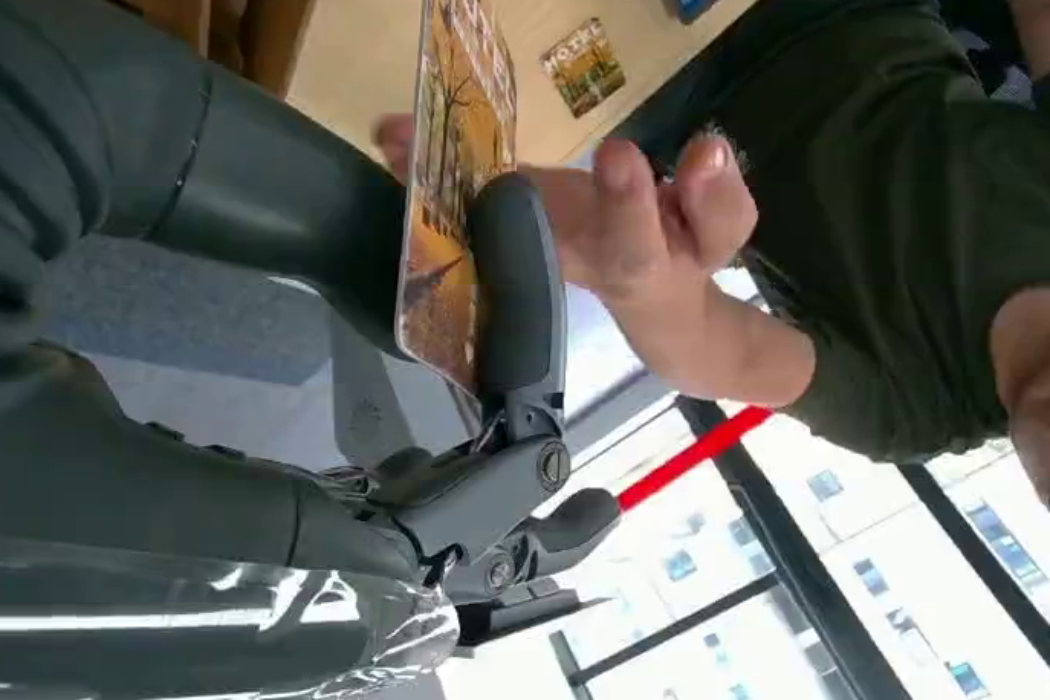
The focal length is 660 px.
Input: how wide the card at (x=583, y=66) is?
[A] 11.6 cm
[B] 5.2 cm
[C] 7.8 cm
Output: [B] 5.2 cm
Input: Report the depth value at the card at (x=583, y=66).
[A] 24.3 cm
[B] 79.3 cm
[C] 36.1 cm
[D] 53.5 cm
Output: [D] 53.5 cm
